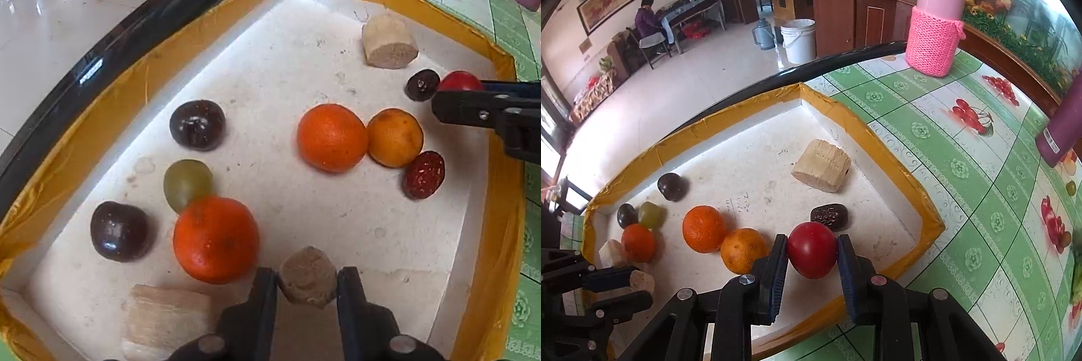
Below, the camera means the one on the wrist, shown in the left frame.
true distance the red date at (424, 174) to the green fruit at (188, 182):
117 millimetres
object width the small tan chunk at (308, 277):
20 millimetres
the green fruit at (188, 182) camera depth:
143 millimetres
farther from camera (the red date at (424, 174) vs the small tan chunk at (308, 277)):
the red date
